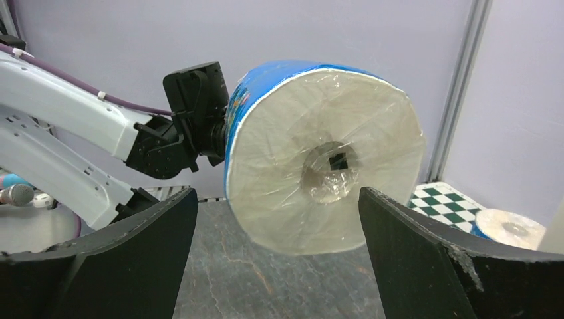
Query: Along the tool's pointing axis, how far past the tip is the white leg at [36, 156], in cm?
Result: 14.6 centimeters.
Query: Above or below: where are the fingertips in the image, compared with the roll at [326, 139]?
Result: Below.
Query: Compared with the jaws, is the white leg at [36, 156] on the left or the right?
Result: Left.
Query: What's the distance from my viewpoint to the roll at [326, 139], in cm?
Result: 14.0 centimeters.
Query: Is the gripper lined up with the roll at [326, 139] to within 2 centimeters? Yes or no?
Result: No.
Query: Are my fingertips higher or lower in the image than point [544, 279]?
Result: Higher.
